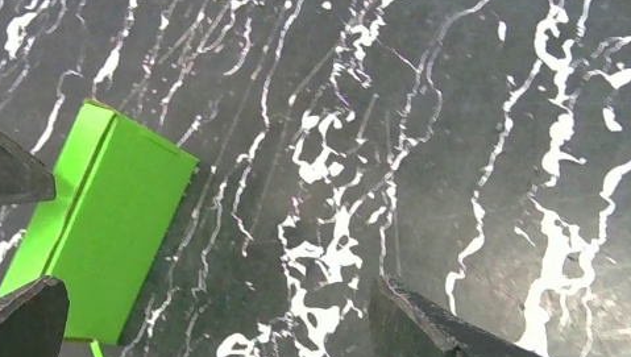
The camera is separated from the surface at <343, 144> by 32.0 cm.
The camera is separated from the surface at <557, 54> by 29.1 cm.
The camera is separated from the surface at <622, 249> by 25.6 cm.
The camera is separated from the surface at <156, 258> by 34.4 cm.
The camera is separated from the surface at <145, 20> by 40.9 cm.
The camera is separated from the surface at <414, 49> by 32.1 cm.
